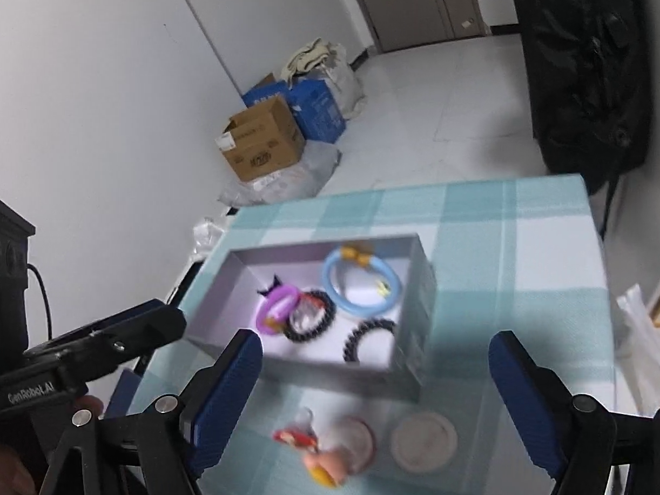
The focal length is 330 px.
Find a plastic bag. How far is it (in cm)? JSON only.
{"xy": [303, 179], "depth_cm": 113.1}
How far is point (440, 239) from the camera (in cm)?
29.4
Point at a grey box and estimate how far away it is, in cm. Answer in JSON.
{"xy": [388, 369], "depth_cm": 16.1}
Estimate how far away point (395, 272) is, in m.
0.252
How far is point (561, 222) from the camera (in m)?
0.254
